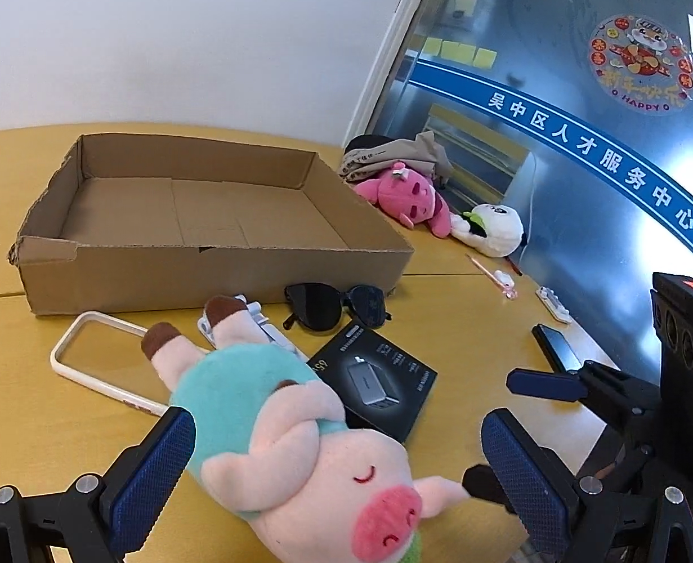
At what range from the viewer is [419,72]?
1100 mm

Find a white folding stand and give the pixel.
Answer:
(270,331)

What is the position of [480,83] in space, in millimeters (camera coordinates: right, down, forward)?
(423, -634, 910)

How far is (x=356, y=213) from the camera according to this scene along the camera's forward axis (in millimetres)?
540

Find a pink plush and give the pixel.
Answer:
(411, 197)

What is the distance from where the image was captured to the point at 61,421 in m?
0.17

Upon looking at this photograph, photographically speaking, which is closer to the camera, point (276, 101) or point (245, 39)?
point (245, 39)

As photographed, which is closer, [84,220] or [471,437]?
[471,437]

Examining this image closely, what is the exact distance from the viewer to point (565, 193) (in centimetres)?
75.8

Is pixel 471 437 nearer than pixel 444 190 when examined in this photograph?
Yes

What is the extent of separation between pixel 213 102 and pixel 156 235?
745mm

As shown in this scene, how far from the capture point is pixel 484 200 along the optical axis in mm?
968

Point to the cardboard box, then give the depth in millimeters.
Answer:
[209, 264], 288 millimeters

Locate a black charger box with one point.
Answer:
(378, 380)

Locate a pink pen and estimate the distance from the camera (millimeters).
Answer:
(496,276), 694 millimeters

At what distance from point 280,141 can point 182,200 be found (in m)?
0.65

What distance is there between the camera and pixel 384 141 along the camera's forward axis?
3.350 ft

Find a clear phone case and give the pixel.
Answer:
(102, 354)

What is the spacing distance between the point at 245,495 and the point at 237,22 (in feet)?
3.67

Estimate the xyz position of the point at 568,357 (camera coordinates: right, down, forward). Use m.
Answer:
(0.385, 0.124, 0.499)

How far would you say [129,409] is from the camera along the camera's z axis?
21.2cm

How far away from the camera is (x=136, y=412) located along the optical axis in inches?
8.36

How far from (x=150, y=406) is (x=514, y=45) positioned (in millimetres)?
1204
